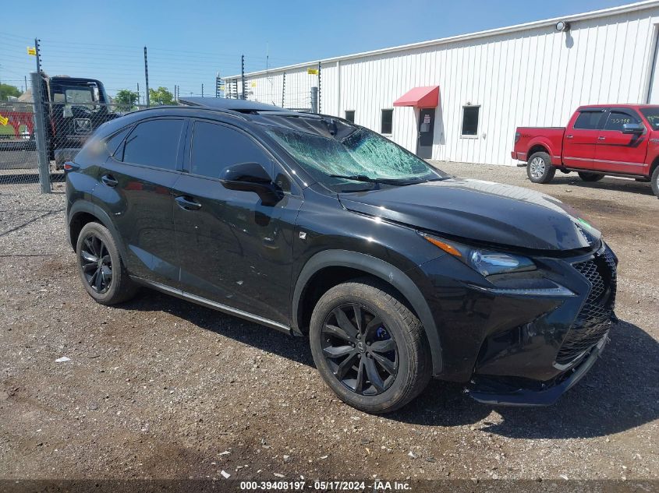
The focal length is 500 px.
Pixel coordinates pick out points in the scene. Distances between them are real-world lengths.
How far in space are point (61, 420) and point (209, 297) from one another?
1.21m

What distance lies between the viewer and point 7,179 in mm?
12578

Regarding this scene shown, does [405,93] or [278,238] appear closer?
[278,238]

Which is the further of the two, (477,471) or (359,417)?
(359,417)

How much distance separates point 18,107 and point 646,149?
13946 millimetres

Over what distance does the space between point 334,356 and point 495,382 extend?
37.4 inches

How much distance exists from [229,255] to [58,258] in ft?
12.0

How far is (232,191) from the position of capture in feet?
11.3

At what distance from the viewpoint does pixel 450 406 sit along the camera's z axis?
313cm

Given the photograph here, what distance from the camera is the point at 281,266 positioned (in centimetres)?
323

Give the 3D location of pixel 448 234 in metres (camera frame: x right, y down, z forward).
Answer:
(0.64, -0.06, 2.70)

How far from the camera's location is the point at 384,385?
2896mm

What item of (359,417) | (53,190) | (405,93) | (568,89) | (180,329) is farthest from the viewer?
(405,93)

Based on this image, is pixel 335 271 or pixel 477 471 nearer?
pixel 477 471

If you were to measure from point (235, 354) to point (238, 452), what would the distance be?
1.15 meters

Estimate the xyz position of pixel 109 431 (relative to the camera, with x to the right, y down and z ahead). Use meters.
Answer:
(-1.25, 1.05, 2.86)

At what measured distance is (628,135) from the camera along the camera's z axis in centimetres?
1108

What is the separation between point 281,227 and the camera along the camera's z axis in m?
3.20

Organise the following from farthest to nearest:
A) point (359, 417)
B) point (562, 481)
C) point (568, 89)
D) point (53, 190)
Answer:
point (568, 89)
point (53, 190)
point (359, 417)
point (562, 481)

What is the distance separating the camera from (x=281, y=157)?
11.0ft

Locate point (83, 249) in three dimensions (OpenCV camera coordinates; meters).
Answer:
(-2.31, 0.03, 4.71)

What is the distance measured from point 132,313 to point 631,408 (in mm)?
3910

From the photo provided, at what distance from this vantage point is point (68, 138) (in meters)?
12.8
